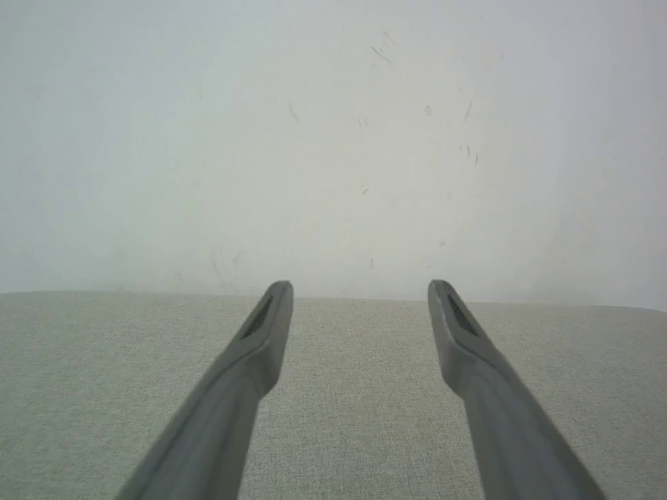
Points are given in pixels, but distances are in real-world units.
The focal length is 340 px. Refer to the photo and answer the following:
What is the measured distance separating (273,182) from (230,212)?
0.287 ft

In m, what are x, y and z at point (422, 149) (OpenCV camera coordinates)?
(0.145, -0.164, 0.550)

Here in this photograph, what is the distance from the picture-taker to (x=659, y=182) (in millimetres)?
590

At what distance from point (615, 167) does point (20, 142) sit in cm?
97.0

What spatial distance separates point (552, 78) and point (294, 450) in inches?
24.66

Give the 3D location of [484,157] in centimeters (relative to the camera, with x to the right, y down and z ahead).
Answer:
(25.5, -15.8, 55.8)

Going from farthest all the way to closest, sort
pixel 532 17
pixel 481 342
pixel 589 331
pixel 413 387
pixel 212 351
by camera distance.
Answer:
pixel 532 17
pixel 589 331
pixel 212 351
pixel 413 387
pixel 481 342

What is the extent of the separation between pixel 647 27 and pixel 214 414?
2.554ft

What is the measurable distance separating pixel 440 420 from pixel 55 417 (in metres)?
0.288

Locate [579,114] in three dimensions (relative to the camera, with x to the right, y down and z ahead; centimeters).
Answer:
(41.6, -23.2, 53.6)

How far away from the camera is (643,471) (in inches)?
8.59

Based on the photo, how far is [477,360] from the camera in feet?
0.232

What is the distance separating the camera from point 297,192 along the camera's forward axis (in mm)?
569

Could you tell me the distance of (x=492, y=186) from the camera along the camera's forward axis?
0.579 m

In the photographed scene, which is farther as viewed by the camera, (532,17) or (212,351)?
(532,17)

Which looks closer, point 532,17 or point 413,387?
point 413,387

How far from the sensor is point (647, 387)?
30.9 centimetres

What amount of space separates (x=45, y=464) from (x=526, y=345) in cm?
43.8

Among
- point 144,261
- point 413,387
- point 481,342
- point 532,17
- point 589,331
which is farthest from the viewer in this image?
point 144,261

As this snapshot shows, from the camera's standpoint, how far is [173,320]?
1.280 feet

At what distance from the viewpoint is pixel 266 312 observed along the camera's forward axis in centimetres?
9.3

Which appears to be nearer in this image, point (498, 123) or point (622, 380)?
point (622, 380)

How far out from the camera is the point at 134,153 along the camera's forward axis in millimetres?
538
